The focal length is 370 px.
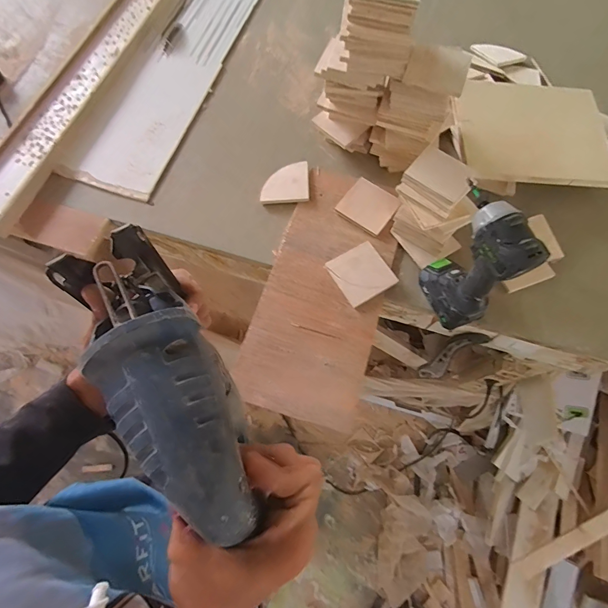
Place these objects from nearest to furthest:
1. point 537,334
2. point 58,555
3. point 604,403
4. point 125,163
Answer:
point 58,555
point 537,334
point 125,163
point 604,403

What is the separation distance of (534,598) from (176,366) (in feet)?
4.37

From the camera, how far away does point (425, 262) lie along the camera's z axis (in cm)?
69.5

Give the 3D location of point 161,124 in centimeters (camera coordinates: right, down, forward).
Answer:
(-30.3, -38.2, 78.8)

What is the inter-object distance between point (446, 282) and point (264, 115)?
539 mm

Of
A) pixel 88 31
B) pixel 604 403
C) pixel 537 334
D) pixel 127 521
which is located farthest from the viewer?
pixel 604 403

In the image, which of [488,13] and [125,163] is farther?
[488,13]

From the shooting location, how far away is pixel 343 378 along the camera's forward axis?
24.44 inches

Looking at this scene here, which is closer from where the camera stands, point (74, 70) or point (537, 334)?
point (537, 334)

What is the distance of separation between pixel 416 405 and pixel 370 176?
0.87m

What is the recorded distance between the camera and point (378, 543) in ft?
3.92

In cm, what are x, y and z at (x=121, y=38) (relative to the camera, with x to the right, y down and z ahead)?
(-42.9, -62.5, 87.3)

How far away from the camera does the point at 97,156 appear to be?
0.77 m

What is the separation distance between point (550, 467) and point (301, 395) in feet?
2.89

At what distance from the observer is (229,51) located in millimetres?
886

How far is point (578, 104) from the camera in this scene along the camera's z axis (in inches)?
30.83

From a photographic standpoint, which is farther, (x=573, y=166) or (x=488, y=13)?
(x=488, y=13)

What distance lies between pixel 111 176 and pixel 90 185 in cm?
4.6

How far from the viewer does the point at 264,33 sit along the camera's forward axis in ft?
2.96

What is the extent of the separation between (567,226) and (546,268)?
10.5 centimetres

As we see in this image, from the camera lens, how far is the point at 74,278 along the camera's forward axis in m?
0.26

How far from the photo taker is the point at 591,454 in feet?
3.44

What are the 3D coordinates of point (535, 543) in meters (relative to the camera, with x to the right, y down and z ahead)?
(0.653, 0.676, 1.044)
